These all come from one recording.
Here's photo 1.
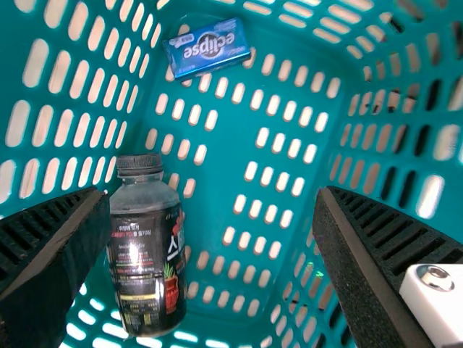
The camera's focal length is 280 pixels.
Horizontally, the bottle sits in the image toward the left.
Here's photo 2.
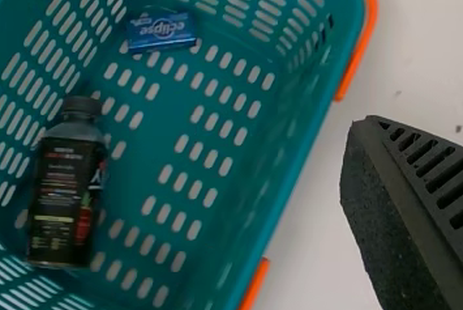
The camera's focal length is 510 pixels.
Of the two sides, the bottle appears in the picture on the left.
